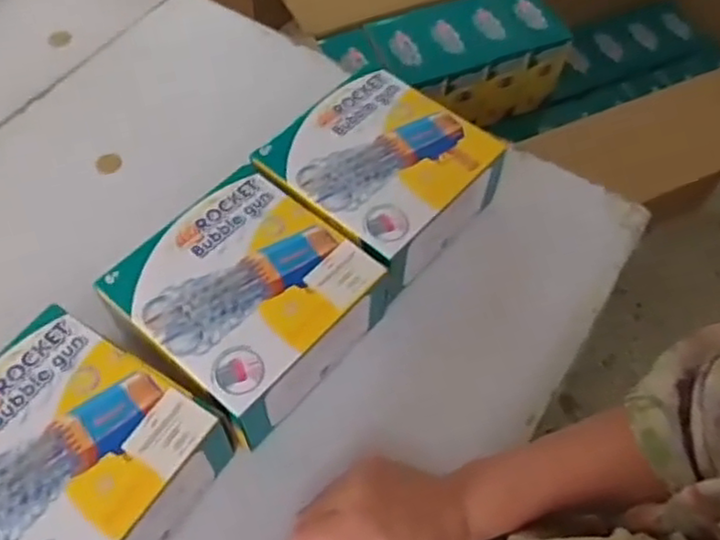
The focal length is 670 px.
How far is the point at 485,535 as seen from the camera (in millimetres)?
452

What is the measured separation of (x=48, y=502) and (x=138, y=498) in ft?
0.180

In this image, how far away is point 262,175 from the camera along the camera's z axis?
1.858 feet

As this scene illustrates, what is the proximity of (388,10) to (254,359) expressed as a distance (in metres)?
0.841

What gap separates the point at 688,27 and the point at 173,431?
54.57 inches

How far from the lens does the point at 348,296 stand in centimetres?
50.6

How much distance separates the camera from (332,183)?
0.562 m

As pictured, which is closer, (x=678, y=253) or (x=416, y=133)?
(x=416, y=133)

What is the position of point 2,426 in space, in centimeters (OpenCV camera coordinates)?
(-24.0, 10.5, 45.0)

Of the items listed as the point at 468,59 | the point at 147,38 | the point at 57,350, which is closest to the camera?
the point at 57,350

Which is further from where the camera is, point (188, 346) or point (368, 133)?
point (368, 133)

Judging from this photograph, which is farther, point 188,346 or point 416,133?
point 416,133

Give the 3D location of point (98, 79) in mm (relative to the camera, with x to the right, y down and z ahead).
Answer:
(-288, -210, 738)

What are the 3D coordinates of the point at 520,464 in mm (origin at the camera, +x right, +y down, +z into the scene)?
(111, 134, 462)

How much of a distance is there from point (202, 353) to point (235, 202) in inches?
5.37

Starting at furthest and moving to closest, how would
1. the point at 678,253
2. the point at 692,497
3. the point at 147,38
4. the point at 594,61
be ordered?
the point at 678,253 > the point at 594,61 > the point at 147,38 > the point at 692,497

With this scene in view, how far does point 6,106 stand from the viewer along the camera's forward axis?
704 mm

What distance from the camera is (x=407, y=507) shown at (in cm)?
45.5

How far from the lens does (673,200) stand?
1559mm

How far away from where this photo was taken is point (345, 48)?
44.39 inches

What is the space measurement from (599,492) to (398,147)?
1.039 feet

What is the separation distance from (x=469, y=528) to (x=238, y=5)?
1.596 metres

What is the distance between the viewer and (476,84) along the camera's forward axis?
1.152 meters
